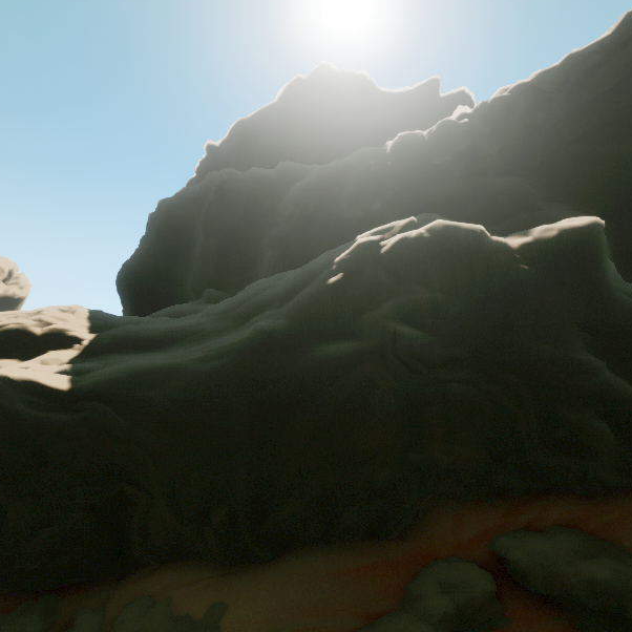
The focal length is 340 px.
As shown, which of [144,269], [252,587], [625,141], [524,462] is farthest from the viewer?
[144,269]

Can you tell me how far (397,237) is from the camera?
11098 millimetres

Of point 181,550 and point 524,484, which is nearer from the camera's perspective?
point 524,484

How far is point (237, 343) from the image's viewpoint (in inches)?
389

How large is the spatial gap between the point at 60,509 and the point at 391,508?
10.1 metres

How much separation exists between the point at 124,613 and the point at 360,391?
8.77 meters

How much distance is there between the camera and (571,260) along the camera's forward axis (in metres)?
8.72

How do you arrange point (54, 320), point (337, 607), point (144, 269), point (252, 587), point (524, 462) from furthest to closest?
point (144, 269) → point (54, 320) → point (524, 462) → point (252, 587) → point (337, 607)

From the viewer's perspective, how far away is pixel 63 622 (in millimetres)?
10044

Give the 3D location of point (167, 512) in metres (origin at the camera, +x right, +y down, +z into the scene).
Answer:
(-4.38, 5.80, 10.01)

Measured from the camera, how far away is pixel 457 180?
18399 mm

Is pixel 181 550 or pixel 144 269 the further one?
pixel 144 269

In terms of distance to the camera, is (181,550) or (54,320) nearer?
(181,550)

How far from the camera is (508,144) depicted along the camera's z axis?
19.6 meters

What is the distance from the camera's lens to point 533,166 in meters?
18.9

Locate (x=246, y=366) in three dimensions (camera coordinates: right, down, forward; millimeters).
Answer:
(-1891, 1375, 9142)

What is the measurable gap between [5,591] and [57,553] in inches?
91.2

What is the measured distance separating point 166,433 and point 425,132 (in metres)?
20.5

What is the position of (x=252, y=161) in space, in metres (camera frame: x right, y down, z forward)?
(-8.79, -21.47, 46.41)

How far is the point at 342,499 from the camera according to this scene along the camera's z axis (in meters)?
9.35

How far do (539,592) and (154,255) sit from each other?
31900 millimetres

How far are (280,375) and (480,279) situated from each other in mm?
6187

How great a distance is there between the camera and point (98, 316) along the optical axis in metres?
15.8
